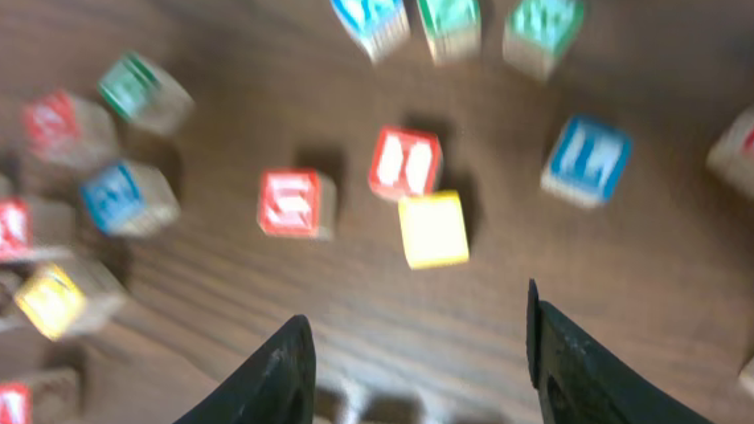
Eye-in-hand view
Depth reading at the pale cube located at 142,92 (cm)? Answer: 24.4cm
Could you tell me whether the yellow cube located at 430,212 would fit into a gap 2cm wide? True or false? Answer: False
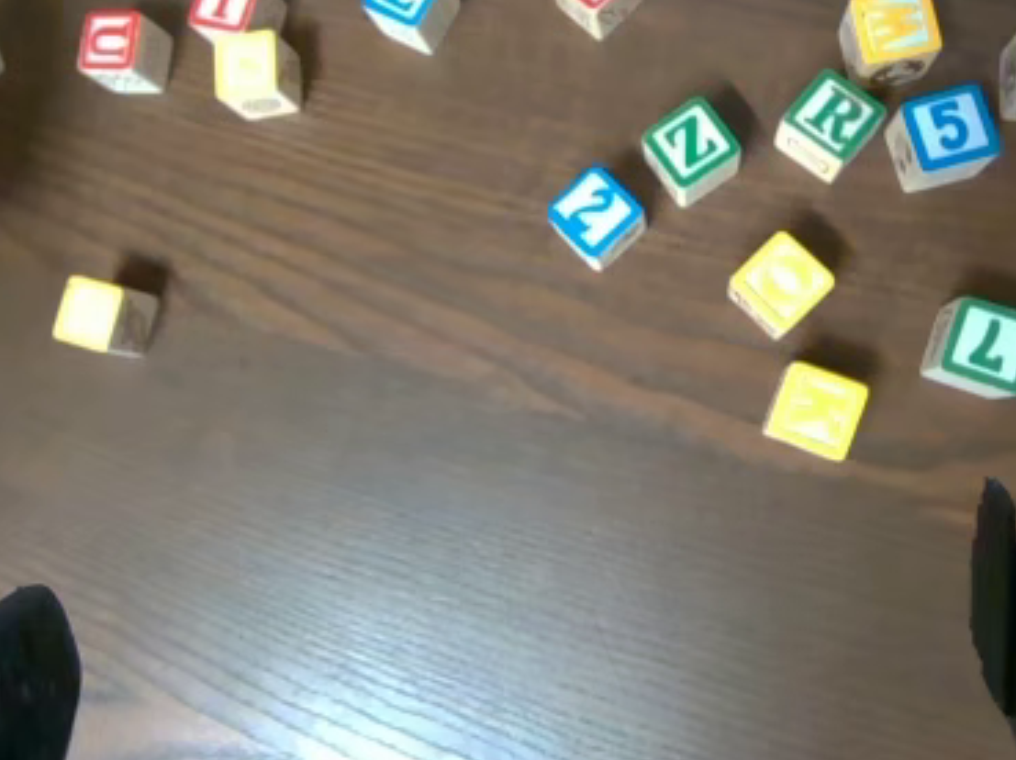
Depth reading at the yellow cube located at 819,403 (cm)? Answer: 34.0cm
